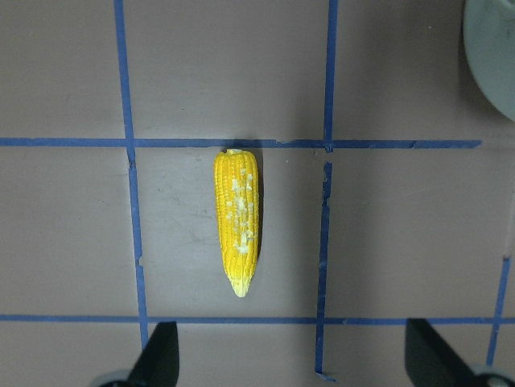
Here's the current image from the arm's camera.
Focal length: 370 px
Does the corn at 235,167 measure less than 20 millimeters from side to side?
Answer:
nope
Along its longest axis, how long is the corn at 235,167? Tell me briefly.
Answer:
Looks like 184 millimeters.
